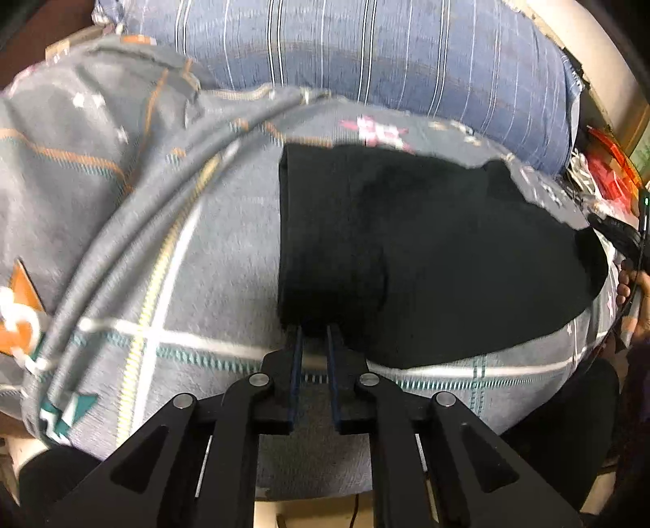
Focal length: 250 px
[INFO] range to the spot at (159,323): 0.129 metres.
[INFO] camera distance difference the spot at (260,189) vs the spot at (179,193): 0.038 metres.
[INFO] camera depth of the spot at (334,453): 0.112 metres.
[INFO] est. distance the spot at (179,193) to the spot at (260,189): 0.064 metres.
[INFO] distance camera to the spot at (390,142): 0.262 metres.
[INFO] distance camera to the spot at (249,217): 0.175 metres.
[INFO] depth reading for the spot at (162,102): 0.214 metres.
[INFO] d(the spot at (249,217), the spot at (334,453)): 0.165 metres.
